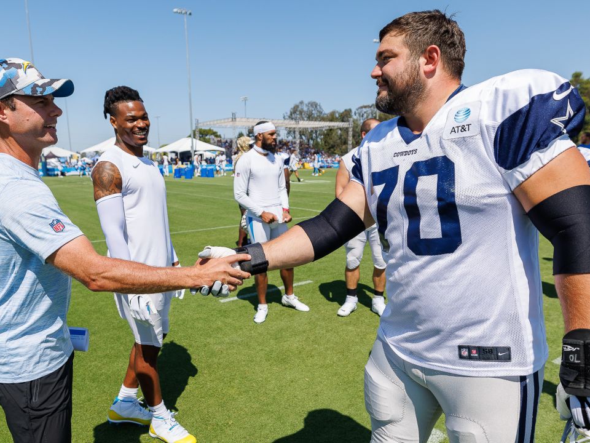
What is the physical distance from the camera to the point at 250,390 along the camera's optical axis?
3.92m

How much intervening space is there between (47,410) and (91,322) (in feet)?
12.4

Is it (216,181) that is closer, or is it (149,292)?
(149,292)

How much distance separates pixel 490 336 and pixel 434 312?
22 centimetres

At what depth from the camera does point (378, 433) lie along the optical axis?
6.82 ft

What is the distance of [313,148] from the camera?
8037cm

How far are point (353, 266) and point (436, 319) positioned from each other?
13.2 feet

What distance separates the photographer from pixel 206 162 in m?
54.0

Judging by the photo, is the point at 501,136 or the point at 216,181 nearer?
the point at 501,136

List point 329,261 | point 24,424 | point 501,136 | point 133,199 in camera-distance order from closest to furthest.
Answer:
point 501,136
point 24,424
point 133,199
point 329,261

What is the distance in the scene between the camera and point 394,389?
6.53 feet

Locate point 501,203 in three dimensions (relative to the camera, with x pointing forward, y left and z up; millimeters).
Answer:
(1662, -760, 65)

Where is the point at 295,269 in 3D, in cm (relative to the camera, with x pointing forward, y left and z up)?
(798, 1, -89)

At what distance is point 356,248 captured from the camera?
583cm

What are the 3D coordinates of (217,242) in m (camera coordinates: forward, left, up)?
(10.03, 1.81, -0.48)

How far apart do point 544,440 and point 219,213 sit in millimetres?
12105

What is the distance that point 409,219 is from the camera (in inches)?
75.4

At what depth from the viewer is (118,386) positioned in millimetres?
3982

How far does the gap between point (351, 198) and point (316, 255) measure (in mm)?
345

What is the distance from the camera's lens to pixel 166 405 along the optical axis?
372cm

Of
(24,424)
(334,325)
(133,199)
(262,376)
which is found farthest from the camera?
(334,325)

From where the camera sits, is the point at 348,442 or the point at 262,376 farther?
the point at 262,376

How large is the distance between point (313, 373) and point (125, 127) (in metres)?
2.83
